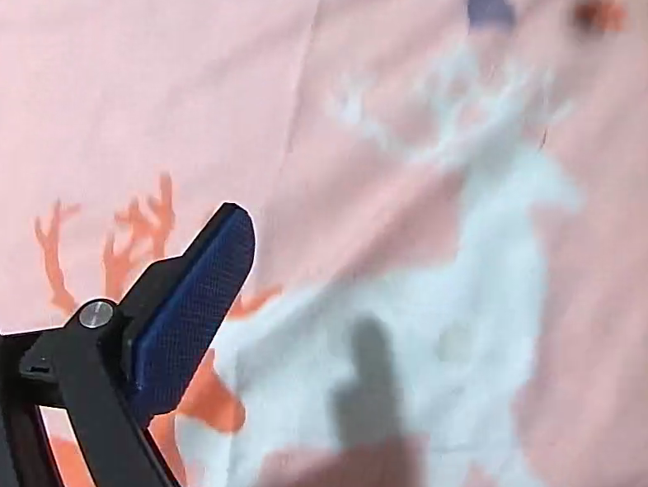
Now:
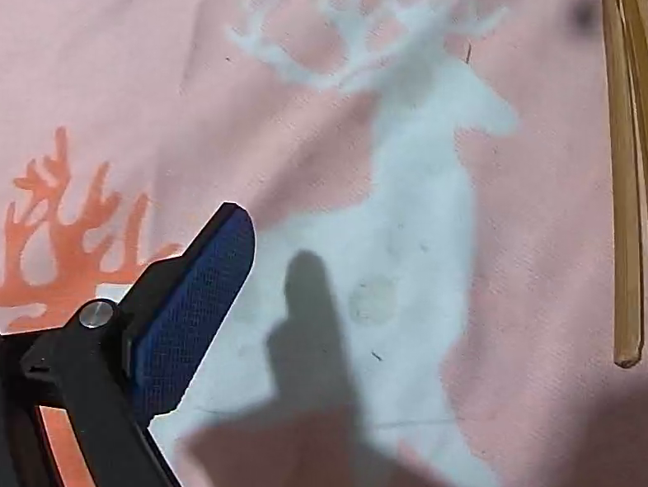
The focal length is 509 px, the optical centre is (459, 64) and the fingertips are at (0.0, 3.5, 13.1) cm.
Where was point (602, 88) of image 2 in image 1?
out of view
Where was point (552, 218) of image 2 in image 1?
[608, 280]
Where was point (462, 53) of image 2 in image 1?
[539, 138]
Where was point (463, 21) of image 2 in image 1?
[539, 110]
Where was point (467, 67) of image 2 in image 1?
[542, 150]
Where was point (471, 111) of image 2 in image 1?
[544, 189]
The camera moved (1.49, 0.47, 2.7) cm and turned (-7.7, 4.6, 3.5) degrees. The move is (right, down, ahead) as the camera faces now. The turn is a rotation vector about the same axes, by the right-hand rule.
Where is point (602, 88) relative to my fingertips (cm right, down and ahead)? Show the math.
Match in image 1: out of view, so can't triangulate
Depth ≈ 16.9 cm
Right of the camera ≈ 4.9 cm
Down from the camera ≈ 0.8 cm
From the fingertips = (right, down, depth) - fingertips = (4.9, 0.8, 16.9) - (0.0, 3.5, 13.1) = (4.9, -2.7, 3.8) cm
Would the fingertips close on that exact spot? no
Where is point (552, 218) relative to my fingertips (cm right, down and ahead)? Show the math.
Match in image 1: (608, 280)
Lens distortion: too large to triangulate
Depth ≈ 14.0 cm
Right of the camera ≈ 2.7 cm
Down from the camera ≈ 4.4 cm
From the fingertips = (right, down, depth) - fingertips = (2.7, 4.4, 14.0) - (0.0, 3.5, 13.1) = (2.7, 0.9, 0.9) cm
Would the fingertips close on that exact spot? maybe
